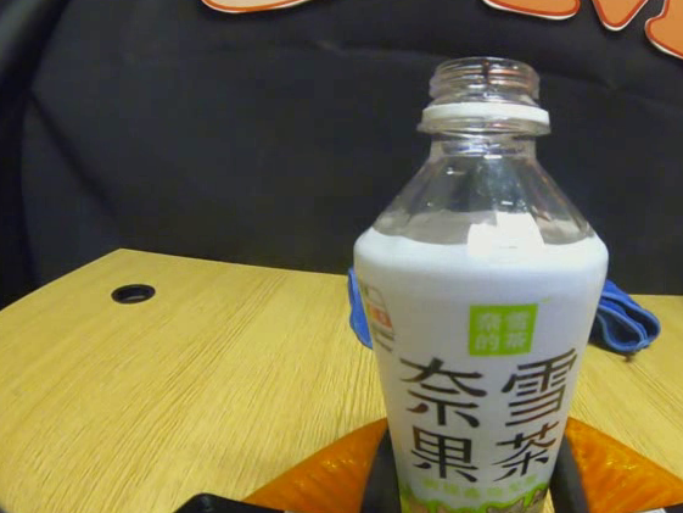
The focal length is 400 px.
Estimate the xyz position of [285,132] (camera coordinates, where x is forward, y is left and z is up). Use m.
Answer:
(0.481, 0.081, 0.178)

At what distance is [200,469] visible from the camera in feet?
0.780

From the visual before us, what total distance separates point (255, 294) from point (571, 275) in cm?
47.0

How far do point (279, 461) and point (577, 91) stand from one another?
538mm

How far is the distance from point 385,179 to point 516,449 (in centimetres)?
43.6

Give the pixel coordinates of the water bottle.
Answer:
(480, 379)

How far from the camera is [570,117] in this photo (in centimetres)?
39.3

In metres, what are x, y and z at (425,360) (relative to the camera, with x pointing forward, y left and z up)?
(0.080, -0.017, -0.026)

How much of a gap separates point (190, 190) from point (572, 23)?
0.579m

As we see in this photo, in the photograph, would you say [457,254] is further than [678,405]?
No

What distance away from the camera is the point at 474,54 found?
384mm

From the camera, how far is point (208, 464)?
24.3 centimetres

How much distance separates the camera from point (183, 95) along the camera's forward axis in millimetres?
488

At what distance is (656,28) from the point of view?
294 mm

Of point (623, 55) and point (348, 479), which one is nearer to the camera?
point (348, 479)

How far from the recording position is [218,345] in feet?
1.315

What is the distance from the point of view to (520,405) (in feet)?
0.251

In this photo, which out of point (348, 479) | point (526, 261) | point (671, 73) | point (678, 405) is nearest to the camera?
point (526, 261)
